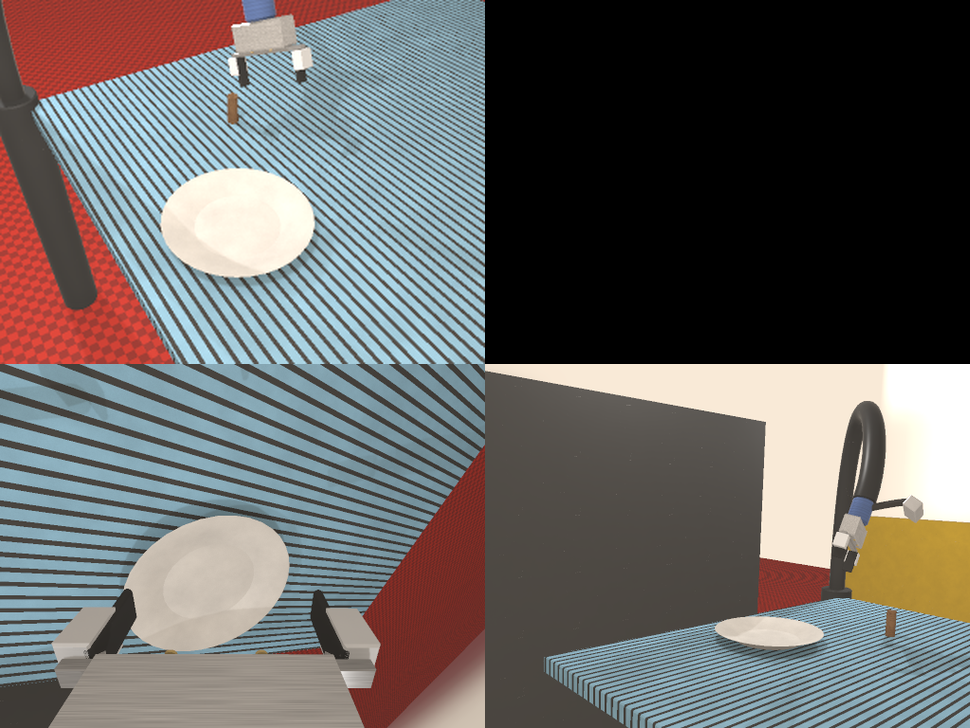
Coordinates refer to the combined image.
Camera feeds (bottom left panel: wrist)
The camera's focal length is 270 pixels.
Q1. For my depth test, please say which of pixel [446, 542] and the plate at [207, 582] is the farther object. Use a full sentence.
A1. When pixel [446, 542] and the plate at [207, 582] are compared by camera distance, the farther is pixel [446, 542].

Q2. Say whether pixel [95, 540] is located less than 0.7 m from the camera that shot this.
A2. yes

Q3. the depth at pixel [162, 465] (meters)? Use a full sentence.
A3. The estimated depth of pixel [162, 465] from the camera is 0.255 m.

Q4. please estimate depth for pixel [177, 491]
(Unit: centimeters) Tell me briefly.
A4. Pixel [177, 491] sits 27.5 cm from the camera.

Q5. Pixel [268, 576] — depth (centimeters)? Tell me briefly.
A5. The camera is separated from pixel [268, 576] by 38.1 cm.

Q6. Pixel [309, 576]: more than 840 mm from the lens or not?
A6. no

